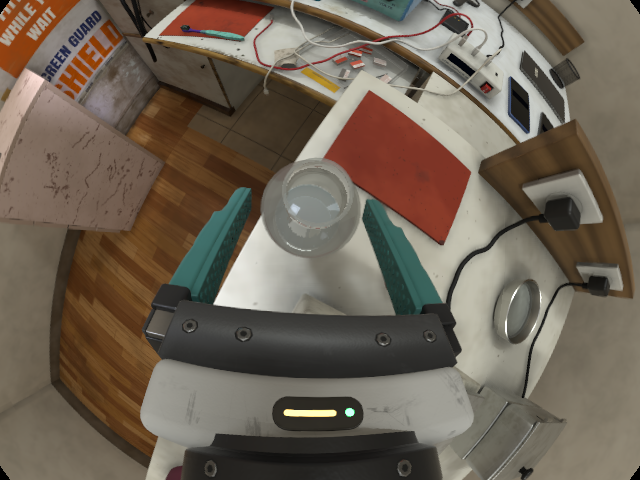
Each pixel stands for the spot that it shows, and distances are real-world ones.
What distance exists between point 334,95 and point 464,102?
23.5 cm

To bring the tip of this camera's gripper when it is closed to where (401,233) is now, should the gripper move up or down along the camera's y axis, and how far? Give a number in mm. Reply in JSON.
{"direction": "down", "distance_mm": 22}

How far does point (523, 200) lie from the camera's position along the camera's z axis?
0.722 ft

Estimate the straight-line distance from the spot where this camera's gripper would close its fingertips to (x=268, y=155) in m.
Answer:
0.968

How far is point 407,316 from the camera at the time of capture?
66mm

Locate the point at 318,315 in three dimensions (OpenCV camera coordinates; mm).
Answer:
(0, 21, 64)

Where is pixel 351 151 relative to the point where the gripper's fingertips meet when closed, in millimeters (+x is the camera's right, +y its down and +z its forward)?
(39, -61, 55)

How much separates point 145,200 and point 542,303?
57.87 inches

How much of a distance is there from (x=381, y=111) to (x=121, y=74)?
132.4 centimetres

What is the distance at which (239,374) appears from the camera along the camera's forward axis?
0.046 meters

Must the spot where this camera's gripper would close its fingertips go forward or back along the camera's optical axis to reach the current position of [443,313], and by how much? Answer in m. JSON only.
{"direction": "back", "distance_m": 0.087}

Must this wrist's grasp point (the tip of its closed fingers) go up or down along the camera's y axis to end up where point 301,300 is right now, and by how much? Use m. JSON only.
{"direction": "down", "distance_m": 0.077}

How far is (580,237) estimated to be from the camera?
17.6cm

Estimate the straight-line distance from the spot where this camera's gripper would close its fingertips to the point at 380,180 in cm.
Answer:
9.5

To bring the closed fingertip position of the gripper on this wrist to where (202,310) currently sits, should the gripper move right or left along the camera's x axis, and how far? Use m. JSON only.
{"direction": "left", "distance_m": 0.025}

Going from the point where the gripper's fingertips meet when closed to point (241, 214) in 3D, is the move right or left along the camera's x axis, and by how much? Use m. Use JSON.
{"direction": "left", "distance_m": 0.039}

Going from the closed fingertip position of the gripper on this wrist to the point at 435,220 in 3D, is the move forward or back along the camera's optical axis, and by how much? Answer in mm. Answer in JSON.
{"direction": "forward", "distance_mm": 63}

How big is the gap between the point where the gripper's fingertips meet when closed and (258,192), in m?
0.917

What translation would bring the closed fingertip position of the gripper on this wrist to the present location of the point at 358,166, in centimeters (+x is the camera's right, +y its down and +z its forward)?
(4.6, -4.6, 5.5)

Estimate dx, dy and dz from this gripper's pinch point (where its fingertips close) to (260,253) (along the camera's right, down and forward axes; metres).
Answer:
(-0.047, 0.039, 0.050)
